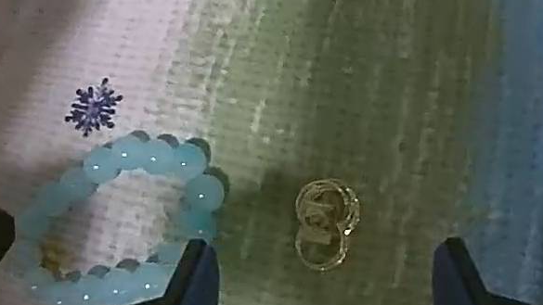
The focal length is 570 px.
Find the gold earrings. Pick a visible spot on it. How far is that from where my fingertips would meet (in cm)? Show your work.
Where the fingertips would meet: at (334, 274), depth ≈ 12.9 cm
Gold earrings: at (327, 228), depth ≈ 16.4 cm
Forward = object depth - fingertip depth = 16.4 - 12.9 = 3.5 cm
Right of the fingertips ≈ -0.2 cm
Down from the fingertips ≈ -0.4 cm
Straight-line distance = √(forward² + right² + down²) = √(3.5² + (-0.2)² + (-0.4)²) = 3.5 cm
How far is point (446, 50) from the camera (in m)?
0.178
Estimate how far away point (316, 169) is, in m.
0.172
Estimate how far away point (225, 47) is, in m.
0.194
